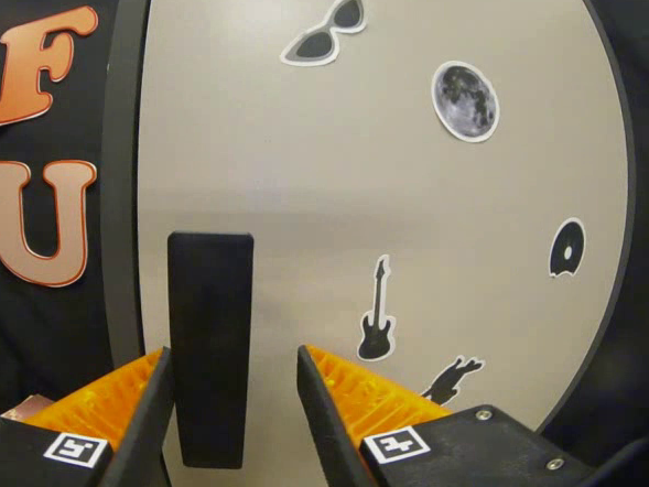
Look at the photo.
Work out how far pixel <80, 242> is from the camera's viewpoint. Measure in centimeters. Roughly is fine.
55 centimeters

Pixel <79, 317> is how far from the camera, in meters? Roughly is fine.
0.58 meters

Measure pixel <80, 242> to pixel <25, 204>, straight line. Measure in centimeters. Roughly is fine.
16 centimeters

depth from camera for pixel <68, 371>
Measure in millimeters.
596 millimeters

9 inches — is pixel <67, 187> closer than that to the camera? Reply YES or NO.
NO

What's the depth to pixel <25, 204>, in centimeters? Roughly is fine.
52 centimeters

